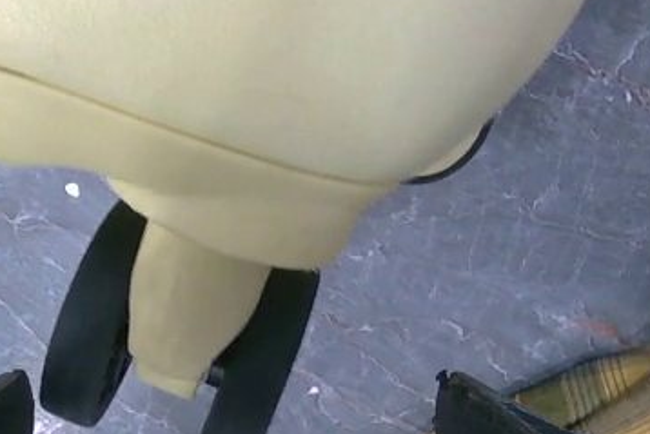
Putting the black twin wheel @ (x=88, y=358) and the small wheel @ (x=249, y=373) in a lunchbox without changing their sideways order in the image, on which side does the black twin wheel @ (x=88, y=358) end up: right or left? left
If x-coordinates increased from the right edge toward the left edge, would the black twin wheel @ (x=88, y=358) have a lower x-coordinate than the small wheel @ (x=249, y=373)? no
